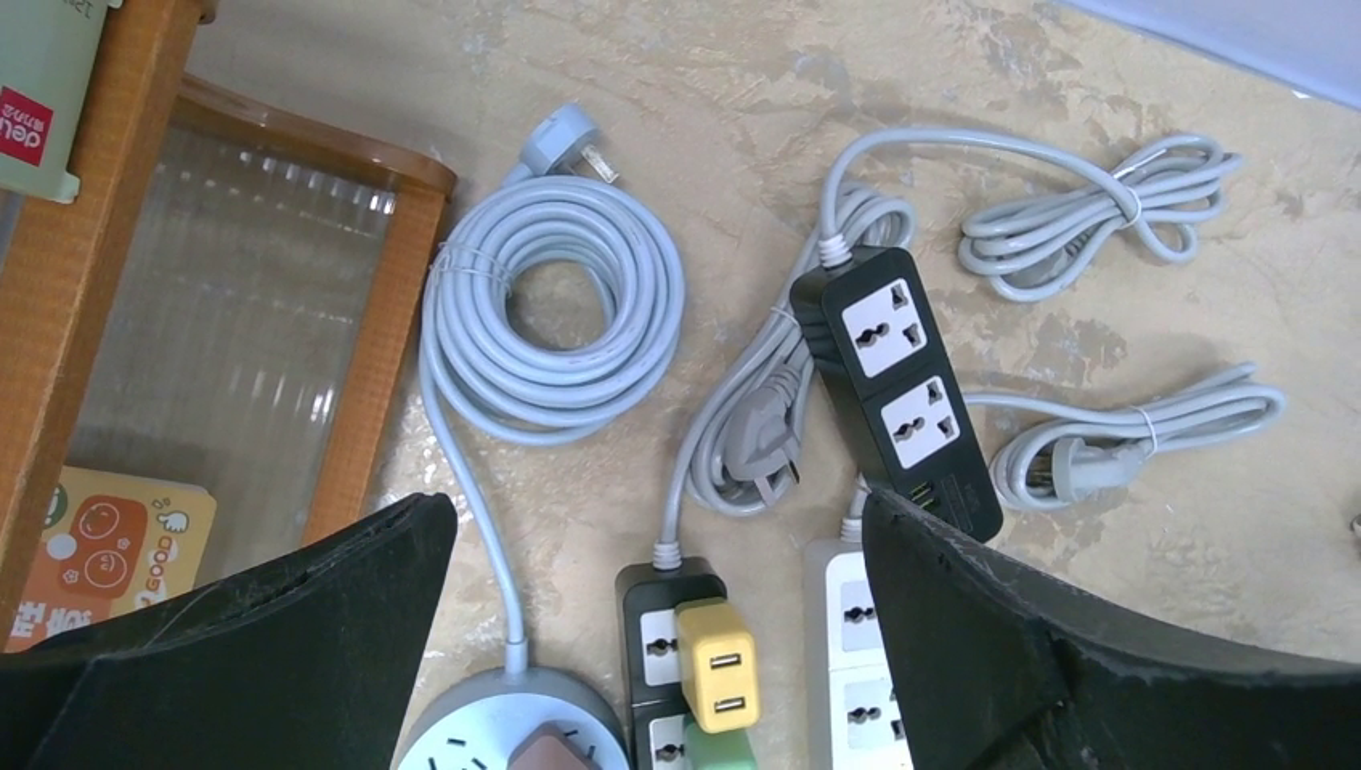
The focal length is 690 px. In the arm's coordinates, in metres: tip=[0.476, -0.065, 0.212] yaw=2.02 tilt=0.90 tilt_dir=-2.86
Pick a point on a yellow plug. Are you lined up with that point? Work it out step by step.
Yellow plug: pixel (716, 645)
Going straight down, the gripper lands at: (593, 461)
Error right in the image ~ 0.044 m
Error up in the image ~ -0.069 m
Image right, in the arm's axes = (cos(yaw), sin(yaw)) = (cos(2.02), sin(2.02)) = (-0.434, 0.901)
Image up, in the arm's axes = (-sin(yaw), cos(yaw)) = (-0.901, -0.434)
Move = error right * image right + error up * image up = 0.044 * (-0.434, 0.901) + (-0.069) * (-0.901, -0.434) = (0.043, 0.070) m
Goal = tip + move = (0.476, -0.065) + (0.043, 0.070) = (0.519, 0.005) m
Distance to move = sqrt(0.043**2 + 0.070**2) = 0.082 m
Lined up (within 0.02 m)? 0.082 >= 0.02, so no
